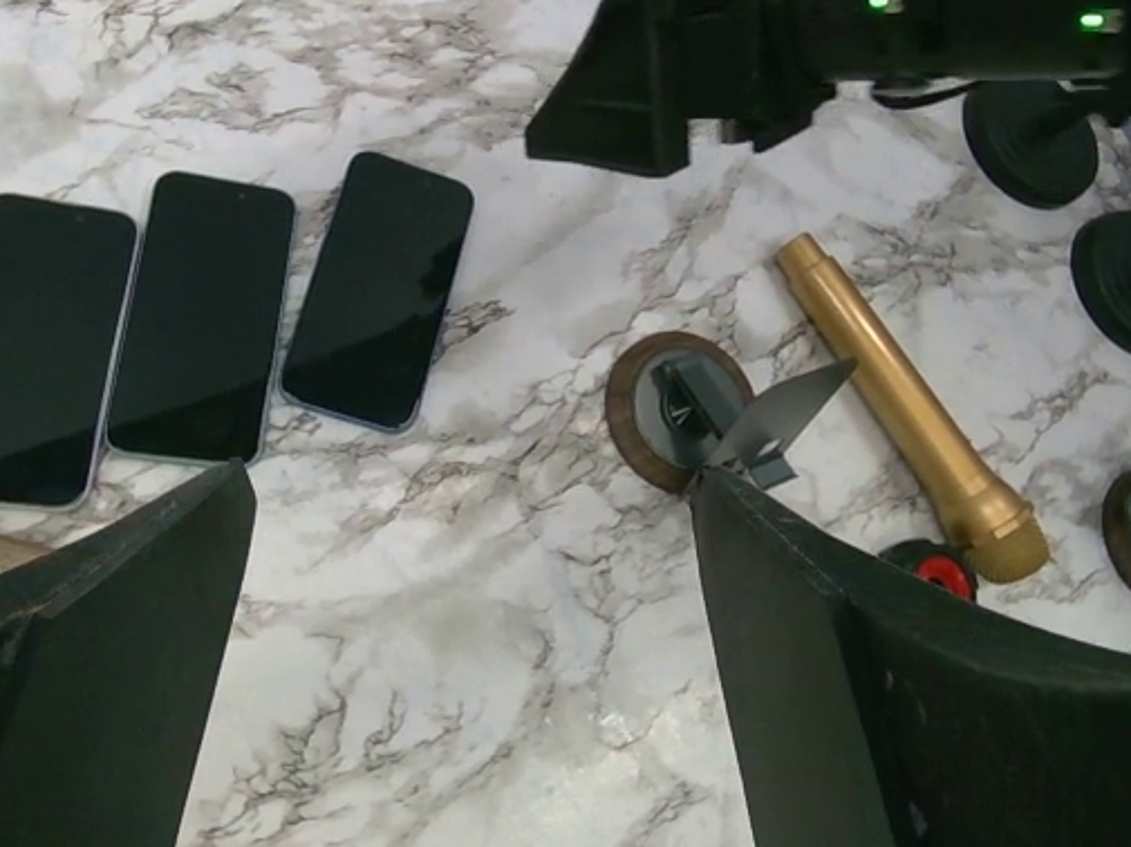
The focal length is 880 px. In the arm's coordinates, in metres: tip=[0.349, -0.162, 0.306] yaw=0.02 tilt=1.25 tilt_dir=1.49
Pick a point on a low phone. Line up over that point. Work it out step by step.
Low phone: pixel (16, 413)
Spot straight below the gripper: (307, 624)
Error right in the picture: about -0.136 m
Error up in the picture: about 0.086 m
Picture right, in the arm's axes = (cos(yaw), sin(yaw)) = (cos(0.02), sin(0.02)) = (1.000, 0.020)
Picture up, in the arm's axes = (-sin(yaw), cos(yaw)) = (-0.020, 1.000)
Move = error right * picture right + error up * picture up = -0.136 * (1.000, 0.020) + 0.086 * (-0.020, 1.000) = (-0.138, 0.083) m
Goal = tip + move = (0.349, -0.162) + (-0.138, 0.083) = (0.211, -0.079) m
Length of the move = sqrt((-0.138)^2 + 0.083^2) = 0.161 m
Lined up before the move (within 0.02 m)? 0.161 >= 0.02, so no
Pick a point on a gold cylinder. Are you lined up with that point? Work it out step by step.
Gold cylinder: pixel (986, 518)
Spot straight below the gripper: (307, 624)
Error right in the picture: about 0.365 m
Error up in the picture: about 0.063 m
Picture right, in the arm's axes = (cos(yaw), sin(yaw)) = (cos(0.02), sin(0.02)) = (1.000, 0.020)
Picture up, in the arm's axes = (-sin(yaw), cos(yaw)) = (-0.020, 1.000)
Move = error right * picture right + error up * picture up = 0.365 * (1.000, 0.020) + 0.063 * (-0.020, 1.000) = (0.364, 0.070) m
Goal = tip + move = (0.349, -0.162) + (0.364, 0.070) = (0.713, -0.092) m
Length of the move = sqrt(0.364^2 + 0.070^2) = 0.371 m
Lined up (within 0.02 m)? 0.371 >= 0.02, so no
